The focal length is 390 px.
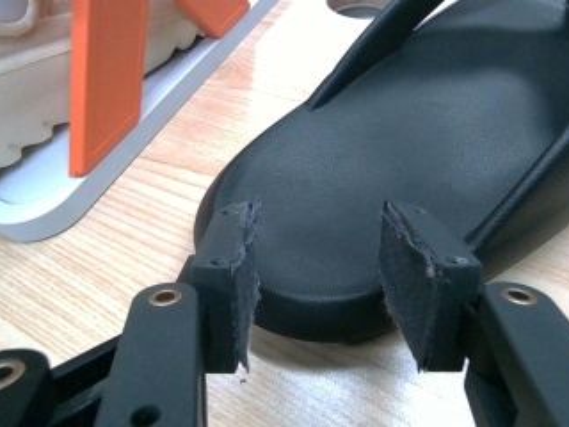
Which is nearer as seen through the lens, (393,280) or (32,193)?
(393,280)

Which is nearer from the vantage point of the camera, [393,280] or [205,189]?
[393,280]

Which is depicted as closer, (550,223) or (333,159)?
(550,223)

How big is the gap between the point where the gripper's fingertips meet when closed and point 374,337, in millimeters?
38

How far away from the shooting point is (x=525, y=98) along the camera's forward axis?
0.134 metres

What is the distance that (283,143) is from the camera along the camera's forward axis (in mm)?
155

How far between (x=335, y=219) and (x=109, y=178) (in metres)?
0.104

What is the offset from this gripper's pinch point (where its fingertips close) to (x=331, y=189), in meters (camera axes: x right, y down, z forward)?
(0.007, -0.015, 0.021)

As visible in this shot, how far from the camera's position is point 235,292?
70 mm

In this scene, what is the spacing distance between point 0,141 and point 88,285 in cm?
6.7

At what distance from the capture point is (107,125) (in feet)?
0.513

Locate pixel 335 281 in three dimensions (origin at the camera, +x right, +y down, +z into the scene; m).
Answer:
(0.013, 0.018, 0.101)

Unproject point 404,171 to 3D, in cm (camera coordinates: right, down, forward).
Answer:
(4.1, -1.4, 13.2)

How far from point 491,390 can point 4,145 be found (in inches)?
7.04

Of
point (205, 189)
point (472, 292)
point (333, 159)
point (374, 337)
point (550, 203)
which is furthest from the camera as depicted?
point (205, 189)

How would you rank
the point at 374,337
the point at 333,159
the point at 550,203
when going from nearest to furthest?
1. the point at 550,203
2. the point at 374,337
3. the point at 333,159

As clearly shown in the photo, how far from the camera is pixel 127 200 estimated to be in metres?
0.164

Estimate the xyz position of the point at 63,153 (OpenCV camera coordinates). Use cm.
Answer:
(-9.5, -2.6, 16.6)

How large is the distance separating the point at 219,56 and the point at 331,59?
62 mm

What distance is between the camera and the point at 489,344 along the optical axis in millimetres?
63

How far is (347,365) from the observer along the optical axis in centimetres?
11.9

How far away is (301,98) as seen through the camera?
19.5 centimetres

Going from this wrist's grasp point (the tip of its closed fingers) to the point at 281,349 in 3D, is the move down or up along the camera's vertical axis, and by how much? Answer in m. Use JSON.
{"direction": "down", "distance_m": 0.037}

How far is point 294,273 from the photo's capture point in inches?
4.12

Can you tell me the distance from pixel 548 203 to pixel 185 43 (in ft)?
0.594

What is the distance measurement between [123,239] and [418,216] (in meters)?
0.115

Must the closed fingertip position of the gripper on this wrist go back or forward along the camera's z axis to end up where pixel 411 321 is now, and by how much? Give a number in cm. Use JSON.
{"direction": "back", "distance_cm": 3.3}
